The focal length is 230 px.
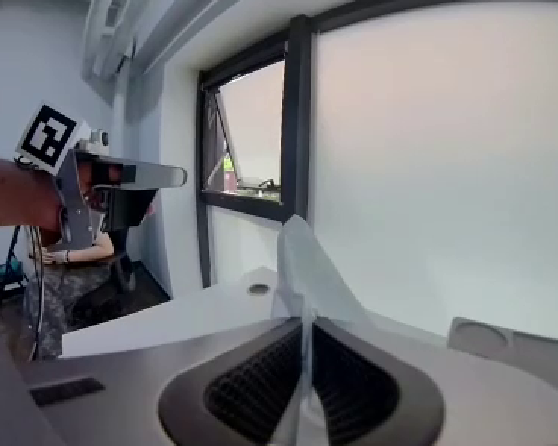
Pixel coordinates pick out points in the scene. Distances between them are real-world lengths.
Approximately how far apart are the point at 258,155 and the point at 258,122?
201mm

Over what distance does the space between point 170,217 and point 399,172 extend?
142.5 centimetres

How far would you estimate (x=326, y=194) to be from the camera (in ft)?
3.173

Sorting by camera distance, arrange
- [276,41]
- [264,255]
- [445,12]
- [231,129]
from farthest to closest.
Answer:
1. [231,129]
2. [264,255]
3. [276,41]
4. [445,12]

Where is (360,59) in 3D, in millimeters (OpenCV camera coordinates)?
(304, -645, 742)

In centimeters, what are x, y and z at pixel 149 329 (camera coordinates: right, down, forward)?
(-28.6, 23.3, 45.7)

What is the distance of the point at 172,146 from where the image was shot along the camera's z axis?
1.432 m

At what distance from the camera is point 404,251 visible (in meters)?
0.769

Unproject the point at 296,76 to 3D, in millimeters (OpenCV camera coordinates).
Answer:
(60, -620, 865)

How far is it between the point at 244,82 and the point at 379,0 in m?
0.902

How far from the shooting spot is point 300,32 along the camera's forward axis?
0.807m

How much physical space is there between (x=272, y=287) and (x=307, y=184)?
52.2 centimetres

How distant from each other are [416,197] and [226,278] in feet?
4.529

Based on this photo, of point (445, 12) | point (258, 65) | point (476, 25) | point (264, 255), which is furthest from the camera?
point (264, 255)

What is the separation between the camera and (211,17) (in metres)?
0.846

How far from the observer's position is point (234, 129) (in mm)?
1488

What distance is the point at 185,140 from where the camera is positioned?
4.867 feet

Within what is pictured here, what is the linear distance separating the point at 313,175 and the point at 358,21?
0.692 m

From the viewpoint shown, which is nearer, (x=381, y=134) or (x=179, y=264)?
(x=381, y=134)

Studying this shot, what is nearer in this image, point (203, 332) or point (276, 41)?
point (203, 332)

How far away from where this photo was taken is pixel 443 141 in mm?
606

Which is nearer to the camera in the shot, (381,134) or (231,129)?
(381,134)

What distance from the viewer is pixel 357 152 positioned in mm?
833
